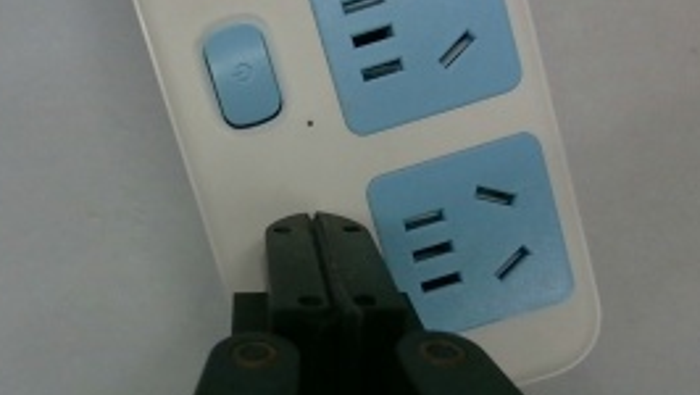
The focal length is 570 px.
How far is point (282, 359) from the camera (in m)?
0.069
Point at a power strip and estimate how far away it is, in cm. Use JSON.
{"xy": [393, 104], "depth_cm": 10.5}
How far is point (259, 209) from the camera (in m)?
0.108
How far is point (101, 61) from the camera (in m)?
0.133
